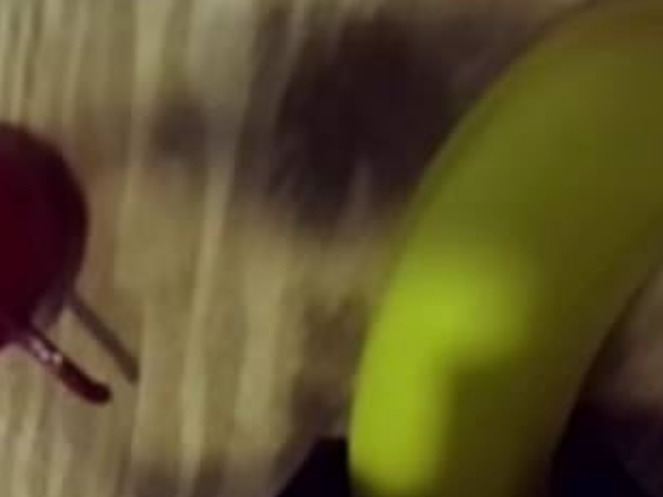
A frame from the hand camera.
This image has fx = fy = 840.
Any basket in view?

no

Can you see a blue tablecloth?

no

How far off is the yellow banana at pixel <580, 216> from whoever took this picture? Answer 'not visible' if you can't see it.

4.1 inches

